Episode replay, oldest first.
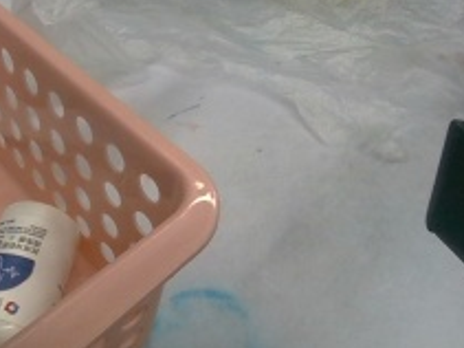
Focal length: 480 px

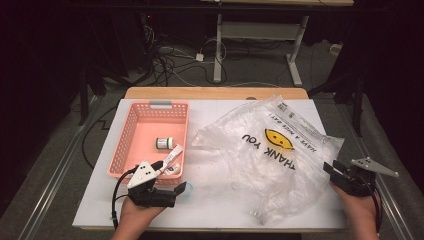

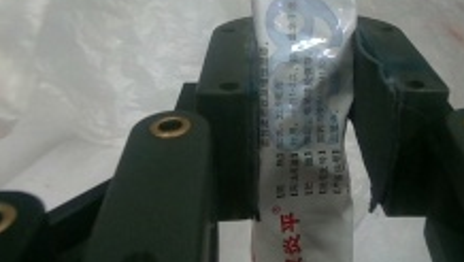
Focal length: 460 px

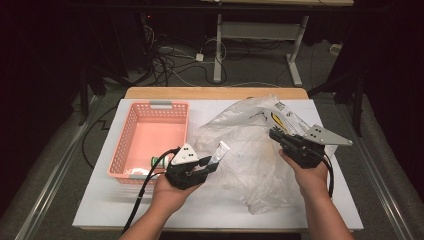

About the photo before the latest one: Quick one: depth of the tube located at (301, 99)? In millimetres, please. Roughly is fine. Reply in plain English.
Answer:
I'd say 91 millimetres.
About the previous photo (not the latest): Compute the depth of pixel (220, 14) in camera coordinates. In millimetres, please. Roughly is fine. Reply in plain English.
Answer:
About 276 millimetres from the camera.
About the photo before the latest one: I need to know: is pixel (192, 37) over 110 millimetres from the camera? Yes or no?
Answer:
yes
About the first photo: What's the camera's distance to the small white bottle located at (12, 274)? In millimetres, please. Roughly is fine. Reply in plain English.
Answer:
Depth: 142 millimetres.
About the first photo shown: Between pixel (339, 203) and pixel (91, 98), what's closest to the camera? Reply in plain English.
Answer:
Pixel (91, 98) is nearer.
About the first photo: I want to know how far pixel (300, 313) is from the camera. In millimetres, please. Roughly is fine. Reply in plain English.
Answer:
Close to 193 millimetres.
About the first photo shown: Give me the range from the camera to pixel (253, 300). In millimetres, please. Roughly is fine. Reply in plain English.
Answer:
It's roughly 192 millimetres from the lens.
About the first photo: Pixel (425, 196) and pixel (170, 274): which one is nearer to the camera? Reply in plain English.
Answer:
Pixel (170, 274) sits closer.
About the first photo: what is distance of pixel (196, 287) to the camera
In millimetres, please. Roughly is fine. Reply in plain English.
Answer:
Pixel (196, 287) sits about 191 millimetres away.
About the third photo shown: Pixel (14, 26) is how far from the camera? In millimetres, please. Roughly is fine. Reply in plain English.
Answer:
Looks like 260 millimetres.
